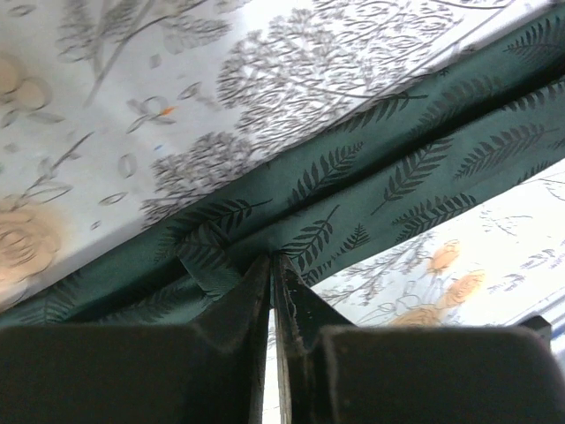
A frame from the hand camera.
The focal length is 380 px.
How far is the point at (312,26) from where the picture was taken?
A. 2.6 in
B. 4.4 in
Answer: B
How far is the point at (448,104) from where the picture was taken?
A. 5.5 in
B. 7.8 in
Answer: A
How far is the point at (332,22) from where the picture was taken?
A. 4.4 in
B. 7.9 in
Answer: A
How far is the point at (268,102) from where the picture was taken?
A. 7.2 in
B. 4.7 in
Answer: B
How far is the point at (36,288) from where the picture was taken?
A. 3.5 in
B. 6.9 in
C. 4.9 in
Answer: C
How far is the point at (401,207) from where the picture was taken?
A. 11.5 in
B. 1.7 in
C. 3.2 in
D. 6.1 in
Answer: D
